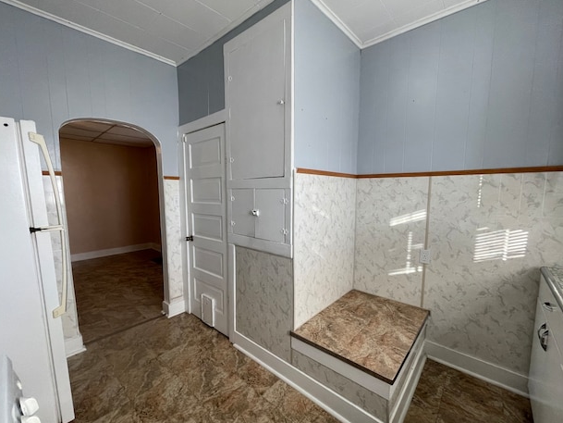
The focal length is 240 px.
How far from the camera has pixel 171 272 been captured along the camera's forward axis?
2.61 metres

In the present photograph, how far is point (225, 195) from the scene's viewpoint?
218 cm

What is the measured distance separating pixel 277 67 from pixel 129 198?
5.35 metres

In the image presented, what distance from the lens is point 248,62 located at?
186cm

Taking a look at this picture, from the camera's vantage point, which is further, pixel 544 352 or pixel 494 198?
pixel 494 198

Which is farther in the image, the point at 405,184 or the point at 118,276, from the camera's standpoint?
the point at 118,276

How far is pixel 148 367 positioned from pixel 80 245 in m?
4.35

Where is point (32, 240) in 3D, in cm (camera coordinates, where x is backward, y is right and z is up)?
(-117, -125, -14)

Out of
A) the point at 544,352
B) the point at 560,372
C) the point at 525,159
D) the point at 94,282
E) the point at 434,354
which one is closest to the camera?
the point at 560,372

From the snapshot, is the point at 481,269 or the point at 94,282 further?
the point at 94,282

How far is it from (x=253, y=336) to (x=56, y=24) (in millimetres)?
2995

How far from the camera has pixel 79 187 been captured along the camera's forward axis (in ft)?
15.9

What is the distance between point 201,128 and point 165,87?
28.0 inches

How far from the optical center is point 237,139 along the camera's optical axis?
1979 millimetres

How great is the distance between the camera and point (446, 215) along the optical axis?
1893 mm

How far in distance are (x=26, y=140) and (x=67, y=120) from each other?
110 cm

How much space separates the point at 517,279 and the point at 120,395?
288cm

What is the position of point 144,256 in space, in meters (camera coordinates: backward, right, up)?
(-5.19, -3.02, -1.00)

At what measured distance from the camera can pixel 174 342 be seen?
7.28 ft

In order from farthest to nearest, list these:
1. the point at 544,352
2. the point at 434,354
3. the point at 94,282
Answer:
the point at 94,282
the point at 434,354
the point at 544,352

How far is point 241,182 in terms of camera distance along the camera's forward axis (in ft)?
6.43

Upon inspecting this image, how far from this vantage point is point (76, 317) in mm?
2081

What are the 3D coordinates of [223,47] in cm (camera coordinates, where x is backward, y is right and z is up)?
(-206, -50, 140)
